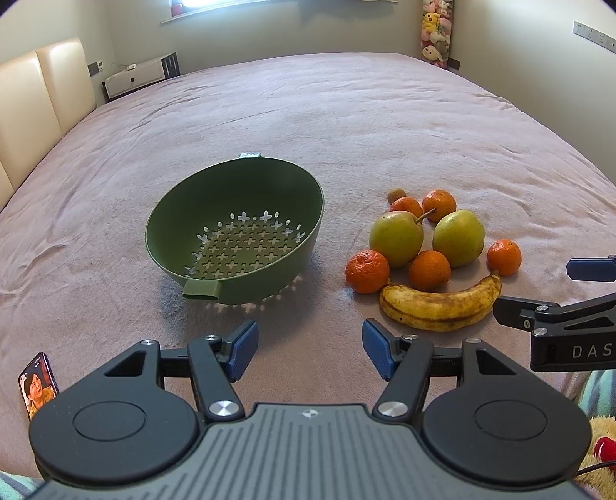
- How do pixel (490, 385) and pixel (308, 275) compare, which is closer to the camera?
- pixel (490, 385)
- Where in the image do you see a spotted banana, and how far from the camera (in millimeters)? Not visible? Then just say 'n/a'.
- (441, 303), 241 millimetres
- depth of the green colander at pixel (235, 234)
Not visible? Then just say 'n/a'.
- around 363 millimetres
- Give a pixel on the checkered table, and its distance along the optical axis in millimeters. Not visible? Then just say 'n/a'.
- n/a
